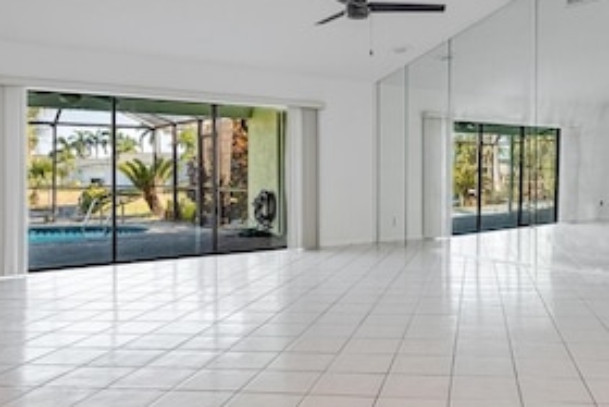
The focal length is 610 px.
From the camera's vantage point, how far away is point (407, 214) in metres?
10.3

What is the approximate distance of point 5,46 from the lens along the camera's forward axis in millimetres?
7666

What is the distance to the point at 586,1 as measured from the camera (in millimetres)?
6812

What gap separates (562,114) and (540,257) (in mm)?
2067

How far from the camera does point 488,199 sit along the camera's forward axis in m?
10.7

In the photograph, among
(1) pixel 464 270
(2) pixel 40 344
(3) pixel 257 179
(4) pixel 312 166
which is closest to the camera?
(2) pixel 40 344

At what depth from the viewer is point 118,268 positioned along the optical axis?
332 inches

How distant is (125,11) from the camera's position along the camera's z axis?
7043mm

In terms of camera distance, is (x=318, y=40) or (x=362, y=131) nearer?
(x=318, y=40)

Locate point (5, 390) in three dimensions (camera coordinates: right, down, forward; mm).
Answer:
(-1603, 1035, 3952)

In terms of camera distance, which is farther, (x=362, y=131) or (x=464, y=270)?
(x=362, y=131)

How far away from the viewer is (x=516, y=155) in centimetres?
1016

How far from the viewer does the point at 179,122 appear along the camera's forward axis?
1235 cm

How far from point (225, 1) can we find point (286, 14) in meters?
0.75

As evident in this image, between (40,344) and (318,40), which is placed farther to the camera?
(318,40)

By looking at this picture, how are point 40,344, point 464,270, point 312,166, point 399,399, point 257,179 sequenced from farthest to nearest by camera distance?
point 257,179 → point 312,166 → point 464,270 → point 40,344 → point 399,399

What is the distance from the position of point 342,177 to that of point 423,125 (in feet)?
5.36

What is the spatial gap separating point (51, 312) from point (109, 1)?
10.3 feet

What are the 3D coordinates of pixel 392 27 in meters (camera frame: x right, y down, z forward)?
(1.20, -2.34, 7.93)

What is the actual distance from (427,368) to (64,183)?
10160 mm

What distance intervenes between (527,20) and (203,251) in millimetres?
6286

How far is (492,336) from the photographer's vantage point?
4470 millimetres

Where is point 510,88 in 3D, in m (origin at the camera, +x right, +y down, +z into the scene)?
(3.04, -1.70, 8.52)
